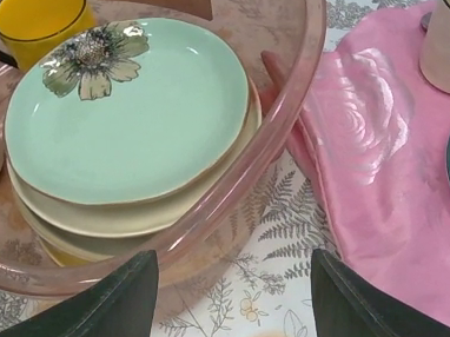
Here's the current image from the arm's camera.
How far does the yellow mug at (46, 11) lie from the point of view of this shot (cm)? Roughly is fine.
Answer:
approximately 44 cm
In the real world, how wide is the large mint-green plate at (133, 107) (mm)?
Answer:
approximately 193 mm
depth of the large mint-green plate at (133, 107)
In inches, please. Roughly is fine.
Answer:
approximately 15 in
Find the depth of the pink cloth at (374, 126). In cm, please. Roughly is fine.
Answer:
approximately 42 cm
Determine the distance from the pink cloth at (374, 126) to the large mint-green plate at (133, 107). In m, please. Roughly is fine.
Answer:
approximately 0.22 m
